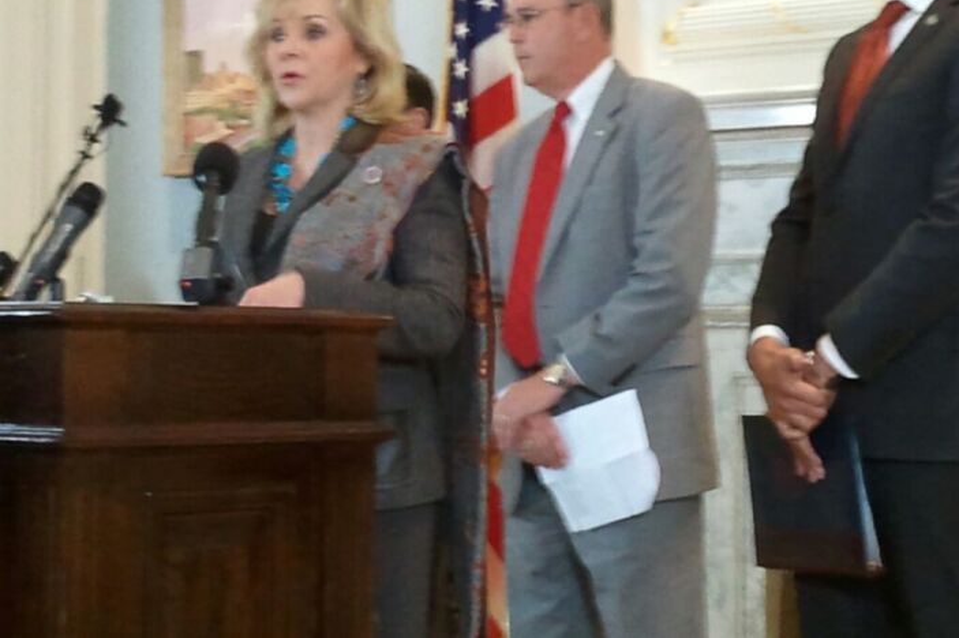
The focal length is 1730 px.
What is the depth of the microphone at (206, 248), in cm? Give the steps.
Edges: (212, 142), (205, 305)
Actual span parallel to the image plane ≈ 20.7 cm
Span in the image = √((212 − 205)² + (305 − 142)²) = 163 px
Depth = focal length × actual span ÷ span in the image = 1730 × 20.7 ÷ 163 = 219.7 cm
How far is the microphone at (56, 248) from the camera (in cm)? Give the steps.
Edges: (99, 186), (29, 301)
Actual span parallel to the image plane ≈ 18.6 cm
Span in the image = √((99 − 29)² + (301 − 186)²) = 135 px
Depth = focal length × actual span ÷ span in the image = 1730 × 18.6 ÷ 135 = 238.4 cm
